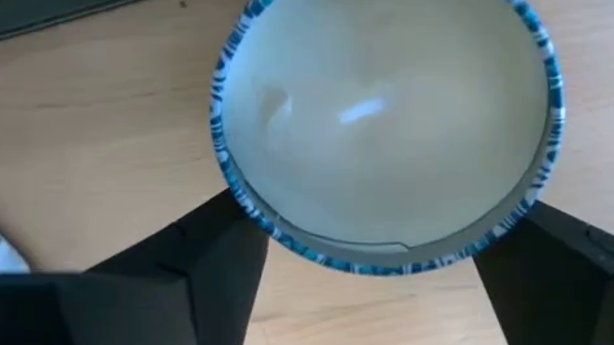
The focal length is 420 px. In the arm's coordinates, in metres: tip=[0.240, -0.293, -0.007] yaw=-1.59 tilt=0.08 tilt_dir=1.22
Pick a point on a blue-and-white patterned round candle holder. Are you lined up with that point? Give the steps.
Blue-and-white patterned round candle holder: pixel (387, 107)
Going straight down, the gripper lands at: (371, 190)
Offset right in the picture ≈ 0.001 m
Offset up in the picture ≈ 0.029 m
Picture right, in the arm's axes = (cos(yaw), sin(yaw)) = (cos(-1.59), sin(-1.59)) = (-0.019, -1.000)
Picture up, in the arm's axes = (-sin(yaw), cos(yaw)) = (1.000, -0.019)
Move = offset right × picture right + offset up × picture up = 0.001 × (-0.019, -1.000) + 0.029 × (1.000, -0.019) = (0.029, -0.002) m
New position = tip + move = (0.240, -0.293) + (0.029, -0.002) = (0.269, -0.295) m
Distance to move = √(0.029² + (-0.002)²) = 0.029 m
Lined up (within 0.02 m)? 0.029 ≥ 0.02, so no
